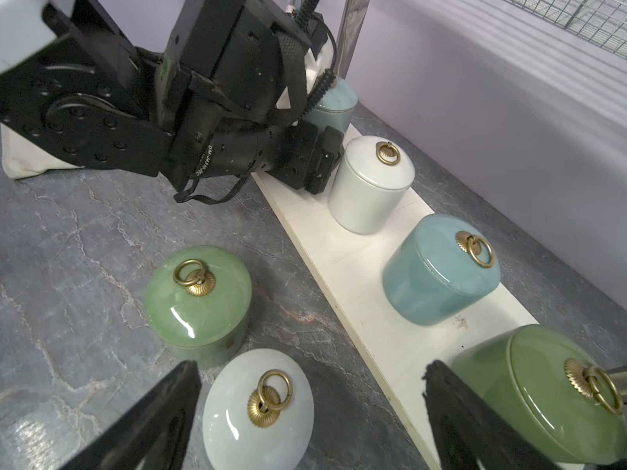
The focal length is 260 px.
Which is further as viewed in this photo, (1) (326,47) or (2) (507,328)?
(2) (507,328)

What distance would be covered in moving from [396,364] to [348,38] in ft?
1.15

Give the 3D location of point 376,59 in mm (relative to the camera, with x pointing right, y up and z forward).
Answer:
(137, 356, 565)

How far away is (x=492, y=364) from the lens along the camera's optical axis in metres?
0.20

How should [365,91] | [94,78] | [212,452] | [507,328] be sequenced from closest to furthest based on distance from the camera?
[94,78], [212,452], [507,328], [365,91]

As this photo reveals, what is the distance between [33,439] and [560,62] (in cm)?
72.3

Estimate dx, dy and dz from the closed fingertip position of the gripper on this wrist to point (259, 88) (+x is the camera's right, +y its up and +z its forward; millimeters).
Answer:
(-31, 131, 60)

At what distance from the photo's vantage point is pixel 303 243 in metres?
0.28

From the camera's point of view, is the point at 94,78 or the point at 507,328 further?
the point at 507,328

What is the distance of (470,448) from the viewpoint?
71 millimetres

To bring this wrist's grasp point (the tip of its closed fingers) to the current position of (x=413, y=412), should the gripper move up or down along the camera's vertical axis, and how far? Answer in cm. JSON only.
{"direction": "down", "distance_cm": 8.5}

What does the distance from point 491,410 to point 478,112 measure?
547mm

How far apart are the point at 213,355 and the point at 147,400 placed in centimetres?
15.6

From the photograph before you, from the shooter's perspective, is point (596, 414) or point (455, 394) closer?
point (455, 394)

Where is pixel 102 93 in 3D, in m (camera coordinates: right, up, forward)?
(-0.108, 0.067, 0.130)

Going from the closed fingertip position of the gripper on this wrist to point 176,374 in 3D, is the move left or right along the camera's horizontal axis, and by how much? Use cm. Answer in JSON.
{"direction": "left", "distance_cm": 4.3}

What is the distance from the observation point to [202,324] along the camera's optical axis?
19.0 centimetres

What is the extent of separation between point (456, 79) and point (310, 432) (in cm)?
56.4

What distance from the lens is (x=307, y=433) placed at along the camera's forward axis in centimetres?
17.9

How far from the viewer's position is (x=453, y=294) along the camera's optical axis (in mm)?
210

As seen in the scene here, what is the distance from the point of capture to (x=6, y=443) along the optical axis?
0.20 metres

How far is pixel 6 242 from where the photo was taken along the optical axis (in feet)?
0.88

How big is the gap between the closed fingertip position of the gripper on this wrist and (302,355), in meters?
0.20

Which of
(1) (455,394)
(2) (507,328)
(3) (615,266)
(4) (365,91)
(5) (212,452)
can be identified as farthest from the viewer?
(4) (365,91)

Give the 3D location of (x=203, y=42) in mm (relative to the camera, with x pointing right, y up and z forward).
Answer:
(-58, 95, 135)

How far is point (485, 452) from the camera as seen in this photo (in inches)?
2.52

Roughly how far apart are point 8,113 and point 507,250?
0.59m
